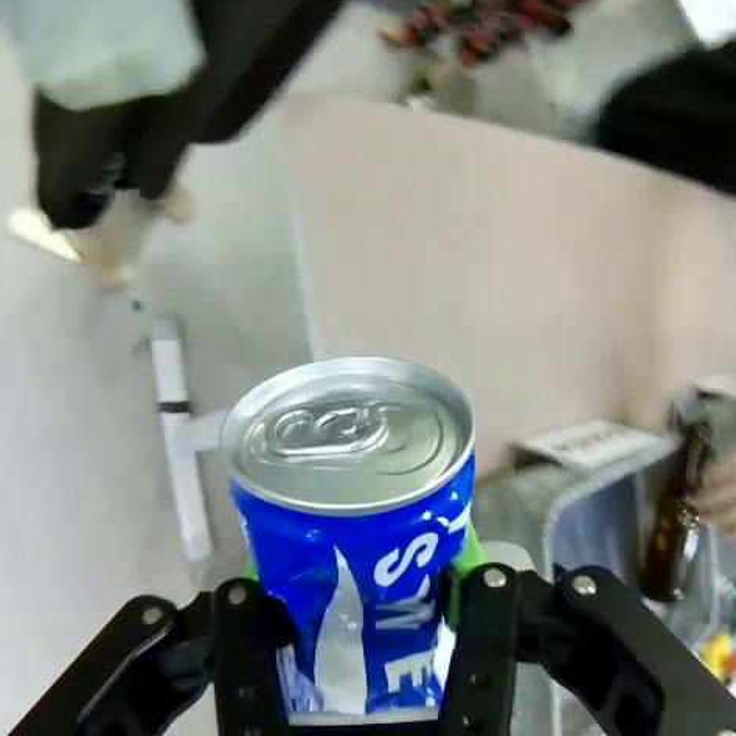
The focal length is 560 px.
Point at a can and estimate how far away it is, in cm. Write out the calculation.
Position in the image: (347, 452)
Edges: (247, 539), (466, 531)
Size in the image = sqrt((466 - 247)^2 + (539 - 531)^2) = 219 px
True size ≈ 4.4 cm
Distance from the camera = focal length * true size / size in the image = 560 * 4.4 / 219 = 11.3 cm
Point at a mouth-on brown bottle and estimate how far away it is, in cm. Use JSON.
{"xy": [671, 550], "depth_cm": 45.3}
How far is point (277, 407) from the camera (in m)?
0.12
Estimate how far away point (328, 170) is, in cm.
39.2
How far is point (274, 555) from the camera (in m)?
0.10
